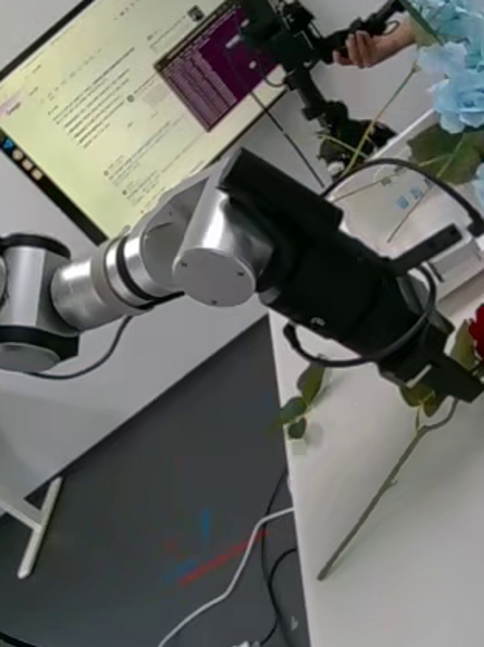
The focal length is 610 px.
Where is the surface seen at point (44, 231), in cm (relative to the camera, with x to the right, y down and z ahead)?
(-85.4, -39.9, 262.5)

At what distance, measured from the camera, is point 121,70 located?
194.6 cm

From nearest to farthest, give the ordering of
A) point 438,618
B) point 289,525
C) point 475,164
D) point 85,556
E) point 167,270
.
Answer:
1. point 438,618
2. point 167,270
3. point 475,164
4. point 289,525
5. point 85,556

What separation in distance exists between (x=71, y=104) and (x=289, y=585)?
156.9 cm

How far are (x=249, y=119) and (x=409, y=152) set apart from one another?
1.384 meters

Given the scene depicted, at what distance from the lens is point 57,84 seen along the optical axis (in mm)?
1877

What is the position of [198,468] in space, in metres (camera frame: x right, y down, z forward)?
(-0.169, 0.565, 2.397)

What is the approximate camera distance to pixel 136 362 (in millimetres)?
2997

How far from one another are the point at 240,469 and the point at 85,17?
159.2cm

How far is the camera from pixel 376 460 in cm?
62.5

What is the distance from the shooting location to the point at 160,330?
9.555ft

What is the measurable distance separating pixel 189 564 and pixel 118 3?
1831 mm

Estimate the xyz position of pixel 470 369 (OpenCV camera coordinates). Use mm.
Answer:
(208, 41, 550)

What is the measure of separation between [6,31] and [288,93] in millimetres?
1079

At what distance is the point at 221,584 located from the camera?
184.1 centimetres

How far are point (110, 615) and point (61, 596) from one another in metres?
0.422

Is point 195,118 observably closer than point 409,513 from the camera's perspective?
No

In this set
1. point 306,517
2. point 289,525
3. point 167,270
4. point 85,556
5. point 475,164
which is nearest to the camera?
point 167,270

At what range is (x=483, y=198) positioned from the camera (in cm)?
77.3

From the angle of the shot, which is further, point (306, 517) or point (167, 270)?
point (306, 517)

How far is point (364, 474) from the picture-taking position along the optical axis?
0.624 m

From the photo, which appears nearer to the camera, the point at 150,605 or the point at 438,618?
the point at 438,618

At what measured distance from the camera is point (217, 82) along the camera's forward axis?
2.081 meters
